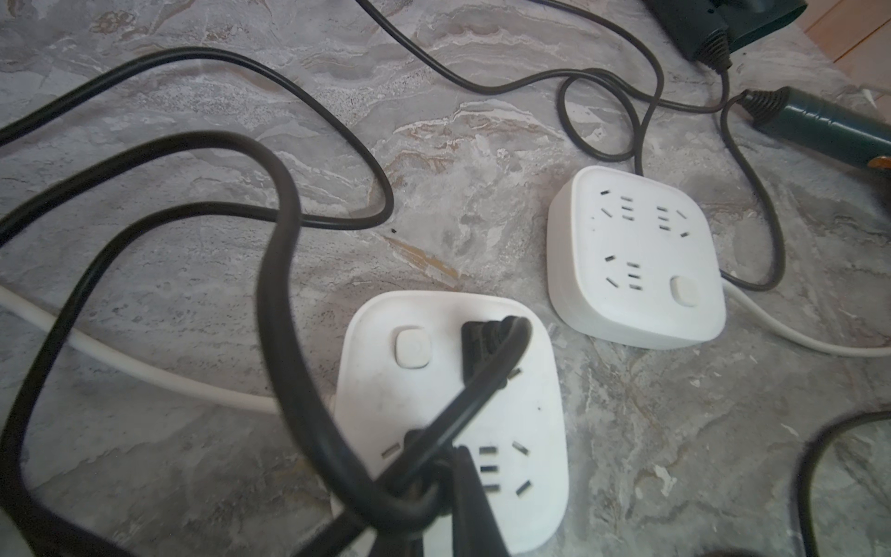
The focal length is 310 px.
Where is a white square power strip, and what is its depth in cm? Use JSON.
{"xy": [635, 291], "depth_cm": 16.4}
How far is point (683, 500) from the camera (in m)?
0.16
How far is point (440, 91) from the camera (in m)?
0.22
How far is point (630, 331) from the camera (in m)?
0.16
